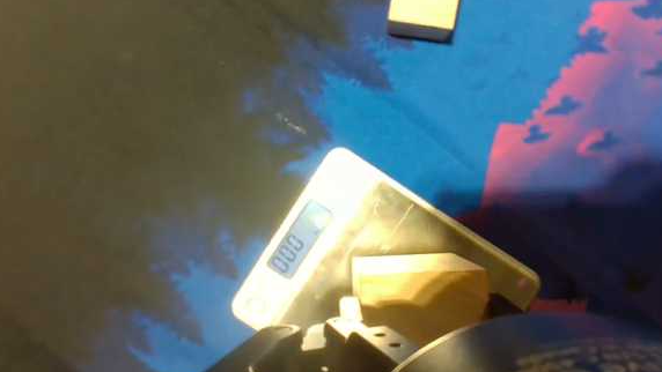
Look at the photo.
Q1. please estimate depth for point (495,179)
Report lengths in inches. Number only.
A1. 10.7

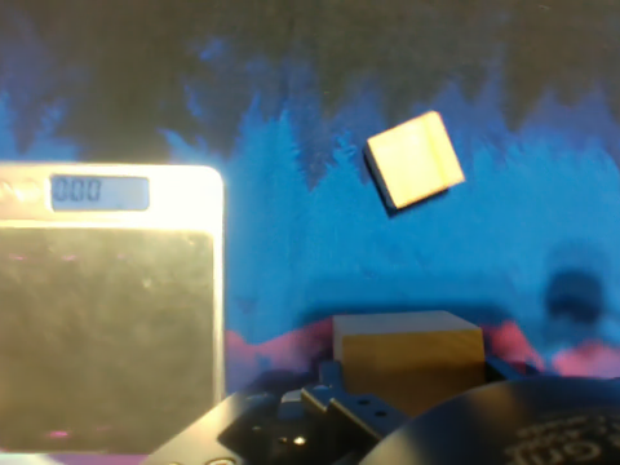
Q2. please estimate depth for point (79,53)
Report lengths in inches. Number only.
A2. 10.2

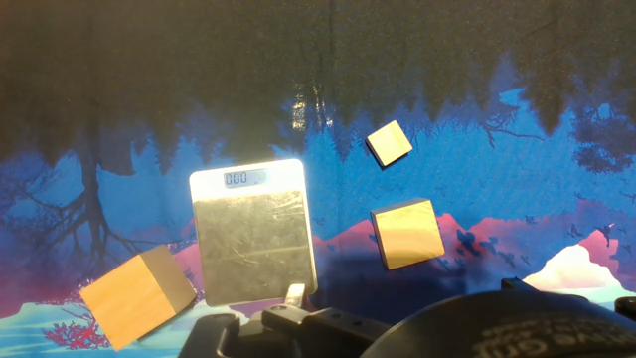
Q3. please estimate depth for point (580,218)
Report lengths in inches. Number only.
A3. 16.8

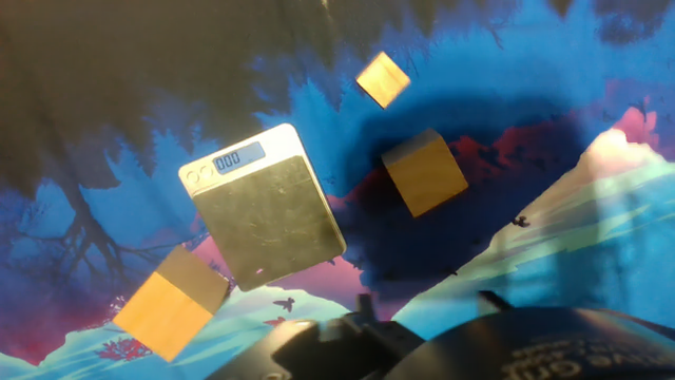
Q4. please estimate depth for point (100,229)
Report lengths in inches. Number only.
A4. 16.7

